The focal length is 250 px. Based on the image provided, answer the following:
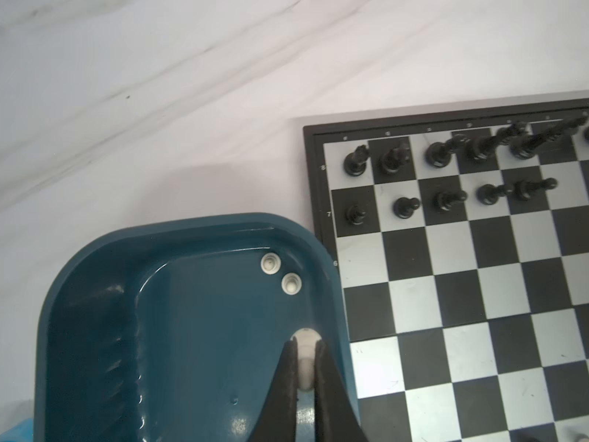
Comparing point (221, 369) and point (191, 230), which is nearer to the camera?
point (191, 230)

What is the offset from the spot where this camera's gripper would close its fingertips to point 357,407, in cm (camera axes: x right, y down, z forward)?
(3.1, 4.7, 4.1)

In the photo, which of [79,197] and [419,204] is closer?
[419,204]

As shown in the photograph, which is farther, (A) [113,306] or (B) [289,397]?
(A) [113,306]

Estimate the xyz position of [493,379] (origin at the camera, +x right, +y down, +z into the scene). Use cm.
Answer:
(14.8, 10.9, 17.9)

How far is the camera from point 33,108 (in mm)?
225

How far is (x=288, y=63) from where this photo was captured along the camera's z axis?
229 mm

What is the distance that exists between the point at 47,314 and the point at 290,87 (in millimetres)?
223

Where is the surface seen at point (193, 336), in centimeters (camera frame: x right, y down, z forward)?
(-7.8, 8.4, 19.9)

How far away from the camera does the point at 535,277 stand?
186 mm

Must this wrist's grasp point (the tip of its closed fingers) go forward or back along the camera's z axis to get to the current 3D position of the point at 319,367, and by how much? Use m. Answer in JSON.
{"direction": "back", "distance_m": 0.017}

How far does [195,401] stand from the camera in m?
0.195

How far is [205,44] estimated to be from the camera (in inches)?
9.11

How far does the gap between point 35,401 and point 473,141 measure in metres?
0.320

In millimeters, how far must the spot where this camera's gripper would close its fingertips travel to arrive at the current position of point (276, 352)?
113

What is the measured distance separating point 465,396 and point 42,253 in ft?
1.123

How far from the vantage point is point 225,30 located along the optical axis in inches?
9.18

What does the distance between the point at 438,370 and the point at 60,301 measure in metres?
0.246

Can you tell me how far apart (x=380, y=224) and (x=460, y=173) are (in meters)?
0.079

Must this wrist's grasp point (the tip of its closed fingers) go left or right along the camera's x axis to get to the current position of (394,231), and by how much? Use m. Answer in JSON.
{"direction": "right", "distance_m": 0.075}

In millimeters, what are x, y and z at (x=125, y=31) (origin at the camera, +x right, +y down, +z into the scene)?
(-156, -164, 233)

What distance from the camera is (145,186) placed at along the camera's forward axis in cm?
21.7

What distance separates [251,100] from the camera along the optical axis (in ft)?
0.738

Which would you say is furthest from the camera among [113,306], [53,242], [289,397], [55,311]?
[53,242]

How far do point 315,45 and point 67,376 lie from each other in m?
0.293

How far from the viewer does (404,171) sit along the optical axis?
0.643 ft

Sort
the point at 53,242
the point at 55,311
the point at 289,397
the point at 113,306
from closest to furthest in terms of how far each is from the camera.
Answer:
the point at 289,397 < the point at 55,311 < the point at 113,306 < the point at 53,242
